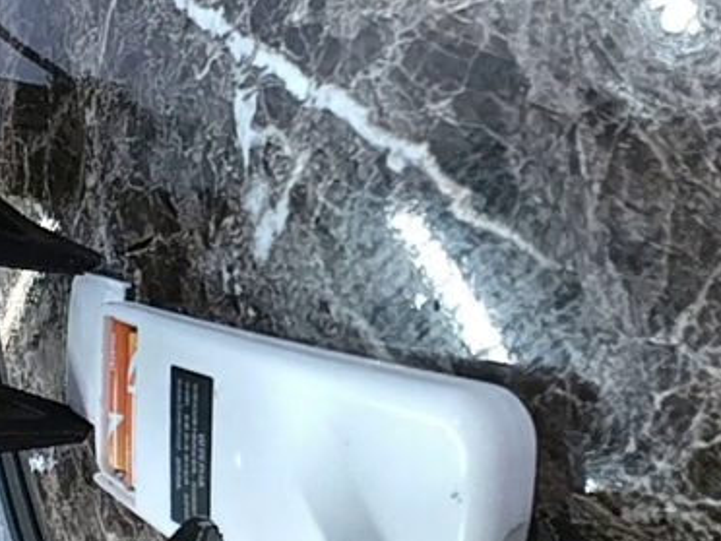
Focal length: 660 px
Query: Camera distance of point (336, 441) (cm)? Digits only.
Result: 10.6
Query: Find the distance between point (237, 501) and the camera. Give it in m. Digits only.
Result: 0.125
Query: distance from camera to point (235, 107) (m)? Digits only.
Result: 0.161
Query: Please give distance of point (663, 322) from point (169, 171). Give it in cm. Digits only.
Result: 13.9
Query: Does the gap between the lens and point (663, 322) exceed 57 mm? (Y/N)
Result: Y
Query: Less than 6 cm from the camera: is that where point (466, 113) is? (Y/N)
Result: N
